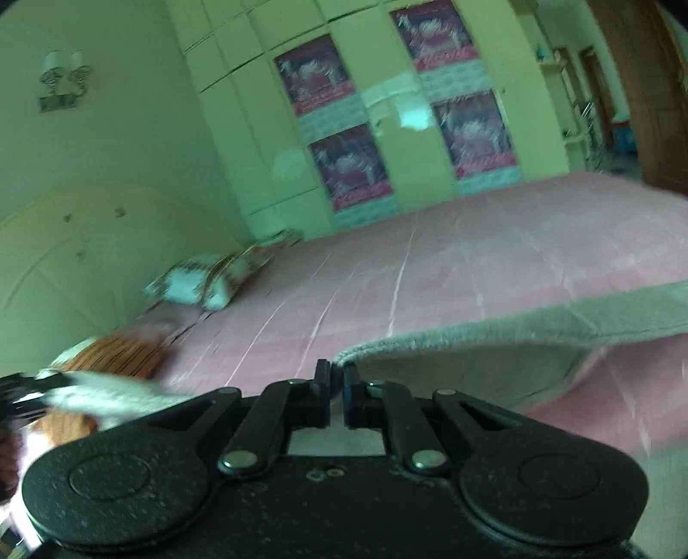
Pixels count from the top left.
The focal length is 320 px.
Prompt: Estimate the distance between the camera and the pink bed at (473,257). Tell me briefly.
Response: The depth is 0.65 m.

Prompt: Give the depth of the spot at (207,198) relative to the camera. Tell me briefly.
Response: Around 1.72 m.

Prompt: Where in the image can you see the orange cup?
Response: No orange cup in view, so I can't say.

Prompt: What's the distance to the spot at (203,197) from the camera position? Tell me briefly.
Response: Somewhere near 1.68 m.

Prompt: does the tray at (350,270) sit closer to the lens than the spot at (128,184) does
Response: I can't tell, because I don't see any tray.

